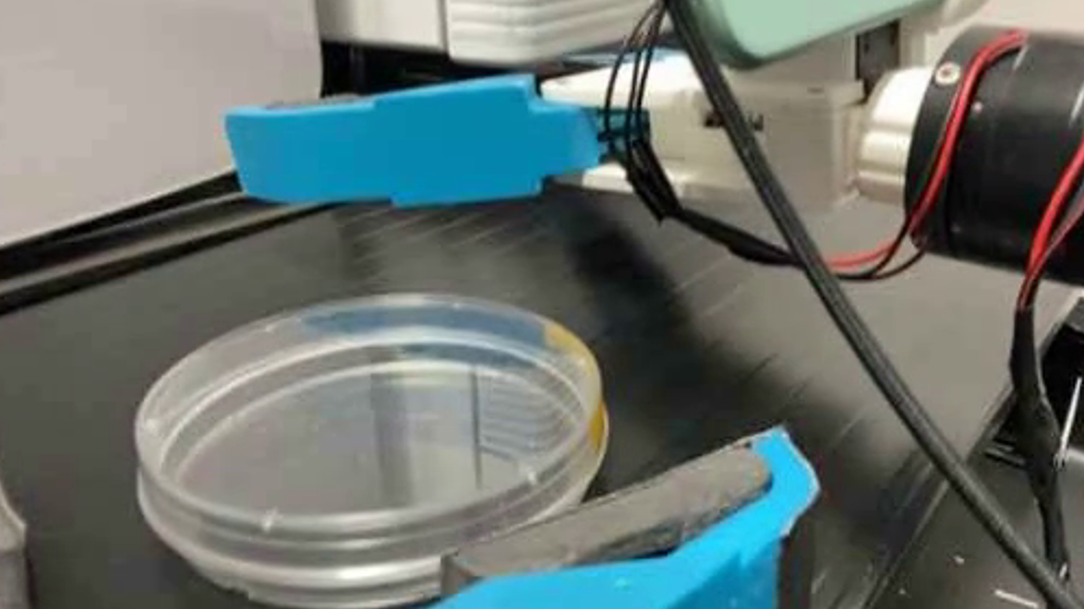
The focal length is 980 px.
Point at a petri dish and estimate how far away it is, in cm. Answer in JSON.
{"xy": [360, 522], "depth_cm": 17.0}
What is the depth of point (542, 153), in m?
0.29
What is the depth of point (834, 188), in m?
0.25
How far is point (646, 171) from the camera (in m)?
0.26
